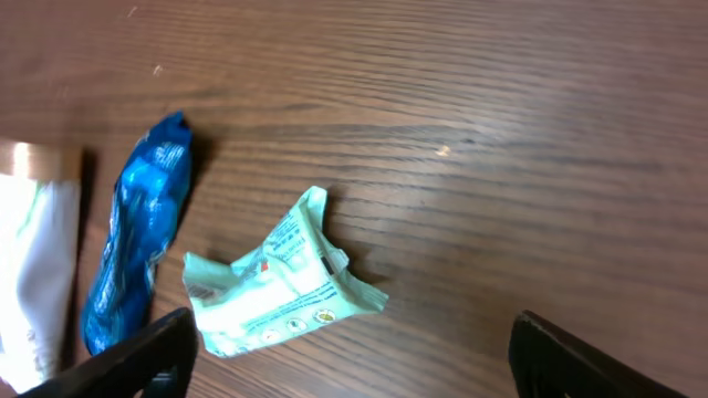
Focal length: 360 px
From the camera's view, which side of the green packet at pixel x=285, y=291 faces away from the gold cap at pixel x=30, y=160, right or left, so a sideways reach there won't hit the gold cap at pixel x=30, y=160?
A. left
B. right
Answer: B.
Spin the picture a full turn in its own plane. Which side of the gold cap at pixel x=30, y=160 is the green packet at pixel x=285, y=291 on then, left or right?
A. left
B. right
Answer: B.
